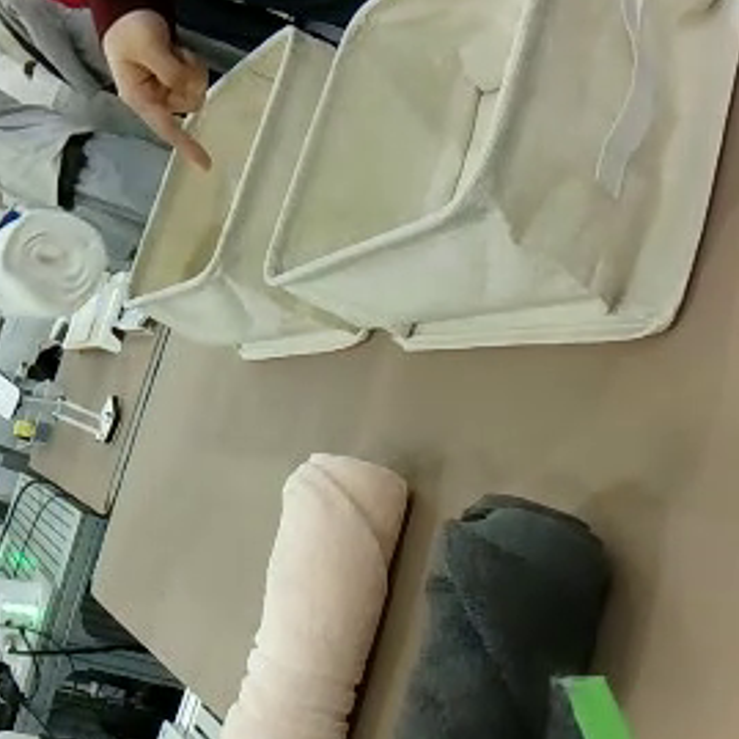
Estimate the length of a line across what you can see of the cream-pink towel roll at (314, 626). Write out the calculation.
True size ≈ 7.1 cm
Edges: (261, 613), (373, 641)
Apparent size = √((373 − 261)² + (641 − 613)²) = 115 px
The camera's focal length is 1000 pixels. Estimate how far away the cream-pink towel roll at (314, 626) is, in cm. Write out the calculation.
Distance = focal length × true size ÷ apparent size = 1000 × 7.1 ÷ 115 = 61.7 cm
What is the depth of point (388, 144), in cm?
69.0
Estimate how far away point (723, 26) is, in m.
0.47
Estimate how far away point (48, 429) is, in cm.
293.7
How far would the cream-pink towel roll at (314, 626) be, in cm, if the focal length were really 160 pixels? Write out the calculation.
Distance = focal length × true size ÷ apparent size = 160 × 7.1 ÷ 115 = 9.9 cm
